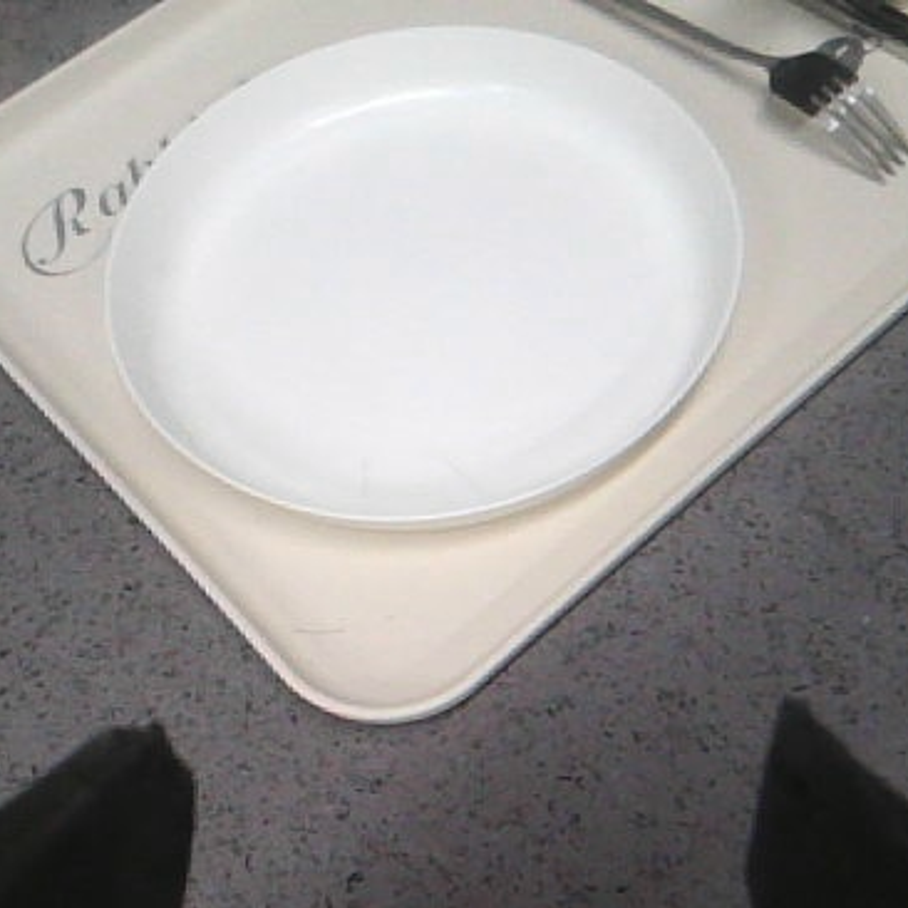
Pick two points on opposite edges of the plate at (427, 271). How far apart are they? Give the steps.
Physical size ≈ 18.3 cm
Edge pixels: (107, 277), (738, 277)
Size in pixels = 738 − 107 = 631 px
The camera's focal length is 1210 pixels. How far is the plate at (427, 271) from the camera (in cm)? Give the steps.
Depth = focal length × physical size ÷ size in pixels = 1210 × 18.3 ÷ 631 = 35.1 cm
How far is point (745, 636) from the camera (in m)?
0.31
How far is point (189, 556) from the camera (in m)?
0.32
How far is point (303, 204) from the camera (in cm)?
38.8
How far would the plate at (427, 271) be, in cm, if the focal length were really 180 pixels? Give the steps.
Depth = focal length × physical size ÷ size in pixels = 180 × 18.3 ÷ 631 = 5.2 cm
